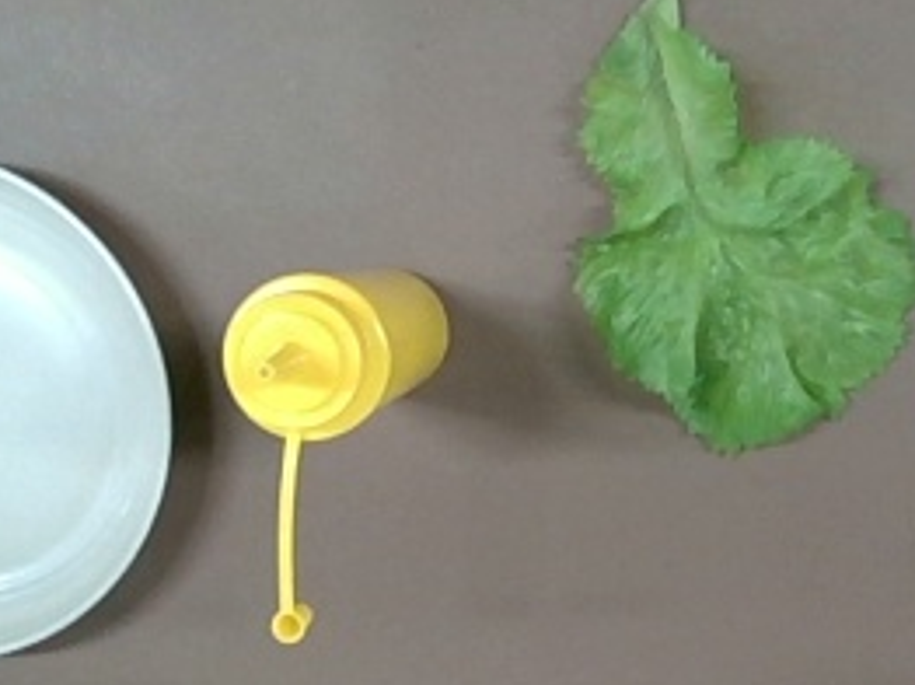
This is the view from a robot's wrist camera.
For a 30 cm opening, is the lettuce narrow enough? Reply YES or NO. YES
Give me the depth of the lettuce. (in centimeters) Looks like 49.8 cm.
